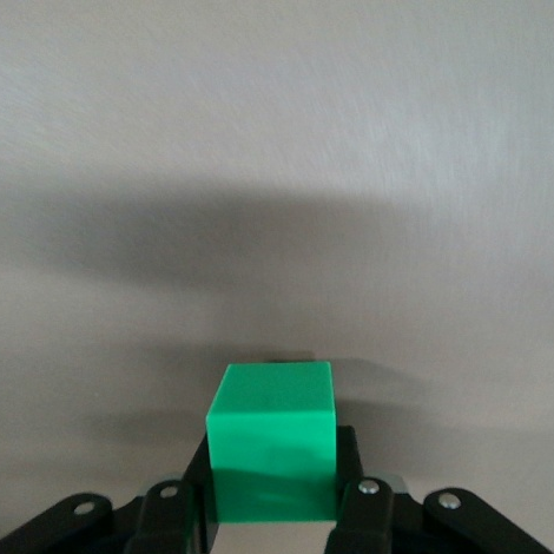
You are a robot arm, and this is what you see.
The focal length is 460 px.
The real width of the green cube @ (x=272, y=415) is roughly 3.5 cm.
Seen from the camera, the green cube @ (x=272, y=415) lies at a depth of 12.3 cm.
